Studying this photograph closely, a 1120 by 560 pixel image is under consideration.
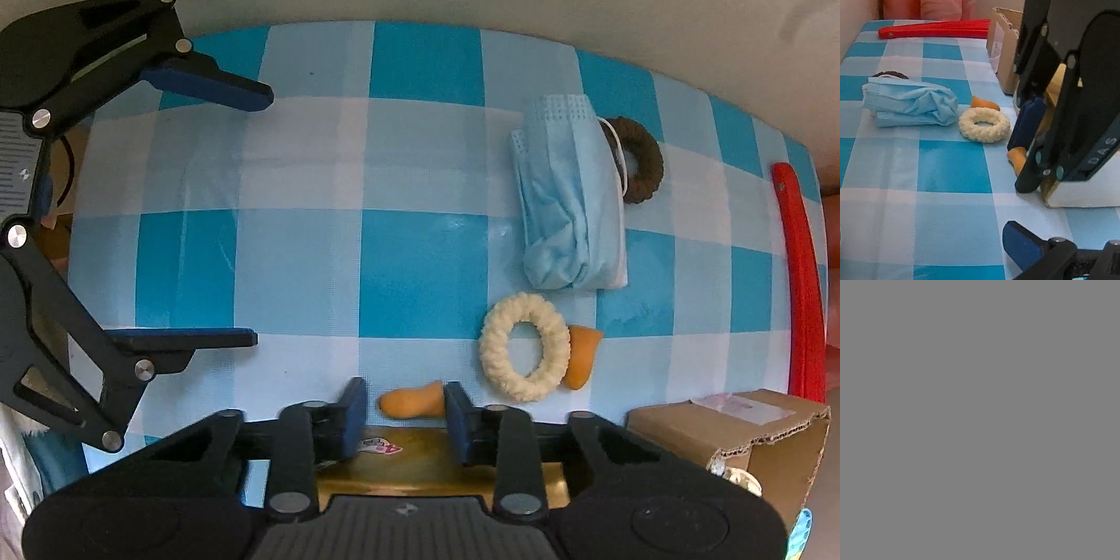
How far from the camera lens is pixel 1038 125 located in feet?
0.67

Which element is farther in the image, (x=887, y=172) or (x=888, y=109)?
(x=888, y=109)

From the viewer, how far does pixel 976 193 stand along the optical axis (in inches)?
7.74

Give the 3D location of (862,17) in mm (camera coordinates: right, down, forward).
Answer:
(-202, -230, 420)

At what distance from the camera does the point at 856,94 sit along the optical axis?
266mm

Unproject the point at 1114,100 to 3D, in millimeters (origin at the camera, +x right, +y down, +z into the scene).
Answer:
(55, -16, 99)

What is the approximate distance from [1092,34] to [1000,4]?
116.3cm

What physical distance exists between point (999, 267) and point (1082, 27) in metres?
0.14

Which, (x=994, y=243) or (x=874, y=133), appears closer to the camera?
(x=994, y=243)

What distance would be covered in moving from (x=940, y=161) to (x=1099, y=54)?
0.485ft

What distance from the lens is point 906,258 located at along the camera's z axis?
14.7cm

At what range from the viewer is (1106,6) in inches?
3.76

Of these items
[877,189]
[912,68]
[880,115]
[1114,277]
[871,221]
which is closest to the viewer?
[1114,277]

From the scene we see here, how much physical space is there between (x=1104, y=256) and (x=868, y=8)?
557mm

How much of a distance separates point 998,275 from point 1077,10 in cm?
15.5

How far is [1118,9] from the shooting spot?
0.09 m

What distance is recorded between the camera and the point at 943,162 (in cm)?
21.5

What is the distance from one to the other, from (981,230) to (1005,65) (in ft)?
0.65

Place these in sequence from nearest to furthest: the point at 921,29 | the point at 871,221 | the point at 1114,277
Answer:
the point at 1114,277 → the point at 871,221 → the point at 921,29

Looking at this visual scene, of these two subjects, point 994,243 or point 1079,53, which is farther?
point 994,243

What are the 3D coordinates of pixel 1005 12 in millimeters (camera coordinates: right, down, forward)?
(46, -188, 369)

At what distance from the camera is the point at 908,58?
13.72 inches

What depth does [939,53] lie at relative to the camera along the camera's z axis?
1.230 feet
